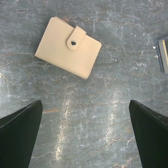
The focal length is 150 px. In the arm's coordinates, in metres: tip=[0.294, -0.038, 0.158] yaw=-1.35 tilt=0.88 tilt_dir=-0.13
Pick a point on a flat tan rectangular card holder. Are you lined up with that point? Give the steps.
Flat tan rectangular card holder: pixel (67, 47)
Going straight down, the gripper lands at: (55, 89)
Error right in the image ≈ 0.018 m
Error up in the image ≈ 0.076 m
Image right, in the arm's axes = (cos(yaw), sin(yaw)) = (cos(-1.35), sin(-1.35)) = (0.219, -0.976)
Image up, in the arm's axes = (-sin(yaw), cos(yaw)) = (0.976, 0.219)
Move = error right * image right + error up * image up = 0.018 * (0.219, -0.976) + 0.076 * (0.976, 0.219) = (0.078, -0.001) m
Target = tip + move = (0.294, -0.038) + (0.078, -0.001) = (0.372, -0.039) m
Length of the move = sqrt(0.078^2 + (-0.001)^2) = 0.078 m
Lined up (within 0.02 m)? 0.078 >= 0.02, so no
